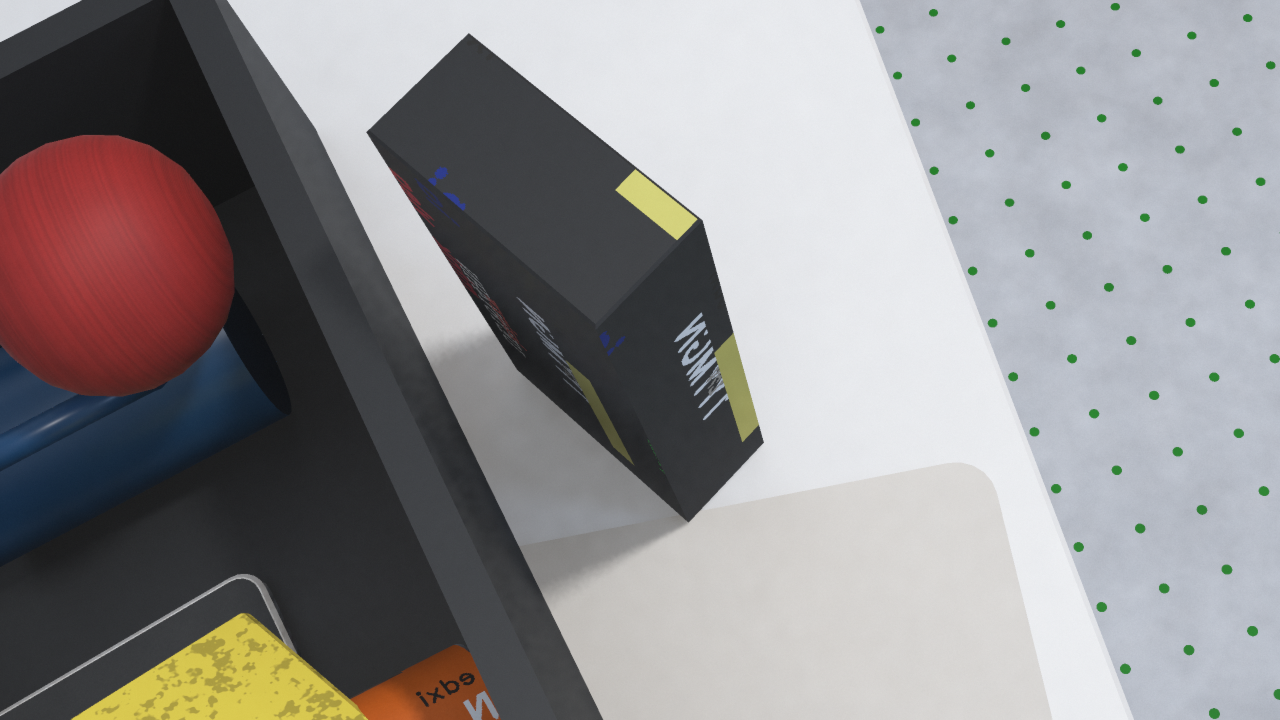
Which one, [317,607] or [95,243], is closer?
[95,243]

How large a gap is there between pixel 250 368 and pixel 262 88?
0.092 metres

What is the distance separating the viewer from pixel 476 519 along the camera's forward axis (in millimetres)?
483

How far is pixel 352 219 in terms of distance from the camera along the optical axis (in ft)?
1.948

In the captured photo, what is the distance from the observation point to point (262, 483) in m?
0.589

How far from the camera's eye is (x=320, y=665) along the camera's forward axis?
56.2 cm

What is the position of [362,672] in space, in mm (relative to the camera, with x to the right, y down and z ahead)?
(-92, 104, 559)

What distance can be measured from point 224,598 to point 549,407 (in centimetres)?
12.8

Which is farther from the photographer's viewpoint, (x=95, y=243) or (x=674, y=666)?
(x=674, y=666)

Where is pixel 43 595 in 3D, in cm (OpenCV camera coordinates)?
(-20.8, 8.2, 58.6)

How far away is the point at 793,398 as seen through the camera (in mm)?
574

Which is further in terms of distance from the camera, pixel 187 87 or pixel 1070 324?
pixel 1070 324

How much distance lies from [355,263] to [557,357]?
7.9cm

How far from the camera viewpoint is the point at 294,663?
0.488 meters

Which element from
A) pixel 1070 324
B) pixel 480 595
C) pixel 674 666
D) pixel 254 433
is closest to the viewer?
pixel 480 595

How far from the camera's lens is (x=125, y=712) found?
1.557ft

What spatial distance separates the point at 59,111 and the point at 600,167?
8.90 inches

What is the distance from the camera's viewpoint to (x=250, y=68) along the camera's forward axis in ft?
1.701

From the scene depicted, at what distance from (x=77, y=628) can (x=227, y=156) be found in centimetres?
17.5

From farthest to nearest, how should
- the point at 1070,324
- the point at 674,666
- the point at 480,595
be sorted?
the point at 1070,324, the point at 674,666, the point at 480,595

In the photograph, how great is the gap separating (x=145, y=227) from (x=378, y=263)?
0.147 m

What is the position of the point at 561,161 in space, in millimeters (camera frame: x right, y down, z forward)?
(-20, -49, 417)

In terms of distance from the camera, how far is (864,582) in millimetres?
547
